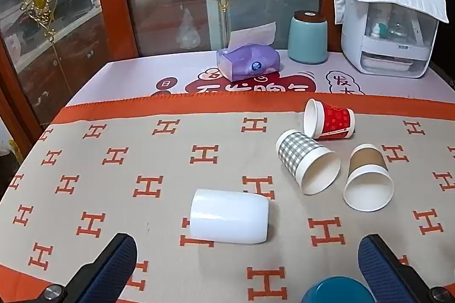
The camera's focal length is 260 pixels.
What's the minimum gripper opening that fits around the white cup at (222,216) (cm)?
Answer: Approx. 6.1 cm
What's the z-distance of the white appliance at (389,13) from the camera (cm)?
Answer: Approx. 52.9 cm
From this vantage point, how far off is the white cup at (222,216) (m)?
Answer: Approx. 0.301 m
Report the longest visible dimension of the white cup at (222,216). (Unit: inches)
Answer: Approx. 3.6 in
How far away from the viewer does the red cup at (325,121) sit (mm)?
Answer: Approx. 420 mm
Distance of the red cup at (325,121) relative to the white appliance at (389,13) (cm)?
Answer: Approx. 41.6 cm
